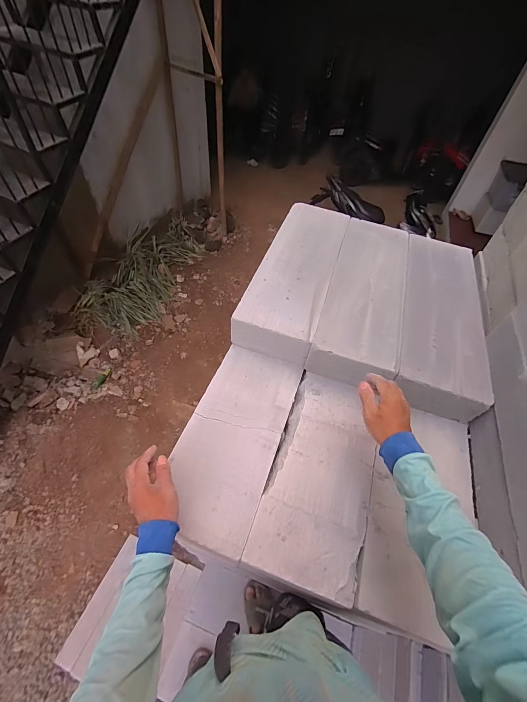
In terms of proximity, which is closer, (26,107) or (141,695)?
(141,695)

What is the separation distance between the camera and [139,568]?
0.42m

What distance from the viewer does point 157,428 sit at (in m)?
2.55

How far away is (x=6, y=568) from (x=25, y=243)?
2.04 metres

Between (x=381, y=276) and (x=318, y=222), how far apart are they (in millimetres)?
287

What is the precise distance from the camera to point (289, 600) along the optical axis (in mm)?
737

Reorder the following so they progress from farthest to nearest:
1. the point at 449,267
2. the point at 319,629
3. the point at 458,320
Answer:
the point at 449,267
the point at 458,320
the point at 319,629

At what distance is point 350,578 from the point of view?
523mm

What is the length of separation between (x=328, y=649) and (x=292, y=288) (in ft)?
2.30

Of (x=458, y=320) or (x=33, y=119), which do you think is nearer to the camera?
(x=458, y=320)

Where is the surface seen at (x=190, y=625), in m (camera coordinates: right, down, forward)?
(-0.267, 1.010, 1.124)

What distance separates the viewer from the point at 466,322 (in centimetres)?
77.8

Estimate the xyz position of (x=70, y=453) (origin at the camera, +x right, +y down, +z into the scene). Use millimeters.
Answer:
(-1467, 776, 2324)

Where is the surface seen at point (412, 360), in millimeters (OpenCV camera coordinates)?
(339, 22, 698)

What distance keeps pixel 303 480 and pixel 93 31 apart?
265.5 cm

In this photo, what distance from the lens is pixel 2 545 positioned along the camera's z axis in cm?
200.1

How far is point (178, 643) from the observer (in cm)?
110.7

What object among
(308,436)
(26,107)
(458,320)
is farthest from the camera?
(26,107)

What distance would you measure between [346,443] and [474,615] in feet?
1.17

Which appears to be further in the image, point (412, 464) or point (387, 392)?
point (387, 392)

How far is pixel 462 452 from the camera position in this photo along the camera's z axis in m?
0.68

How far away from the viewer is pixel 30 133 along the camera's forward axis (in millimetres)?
1718

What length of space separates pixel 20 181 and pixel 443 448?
2.41m
